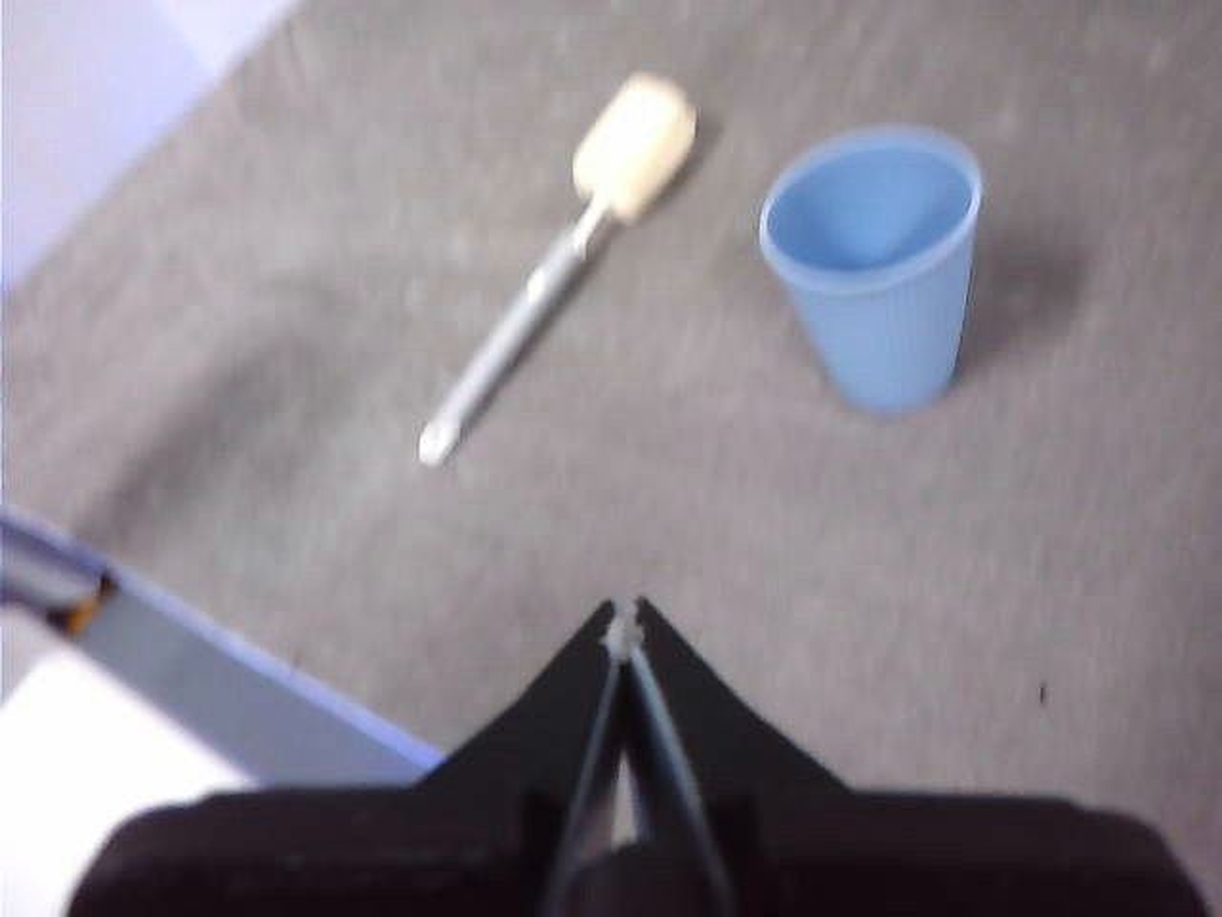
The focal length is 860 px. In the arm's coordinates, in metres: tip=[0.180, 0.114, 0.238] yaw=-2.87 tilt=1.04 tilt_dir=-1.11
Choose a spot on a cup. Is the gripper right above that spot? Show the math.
Cup: at (867, 224)
Going straight down, the gripper lands at: (810, 896)
Offset right in the picture ≈ 0.065 m
Offset up in the picture ≈ 0.247 m
Picture right, in the arm's axes = (cos(yaw), sin(yaw)) = (cos(-2.87), sin(-2.87)) = (-0.963, -0.268)
Picture up, in the arm's axes = (-sin(yaw), cos(yaw)) = (0.268, -0.963)
Move = offset right * picture right + offset up * picture up = 0.065 * (-0.963, -0.268) + 0.247 * (0.268, -0.963) = (0.004, -0.255) m
New position = tip + move = (0.180, 0.114) + (0.004, -0.255) = (0.184, -0.141) m
Length of the move = sqrt(0.004^2 + (-0.255)^2) = 0.255 m
Lined up (within 0.02 m)? 0.255 >= 0.02, so no
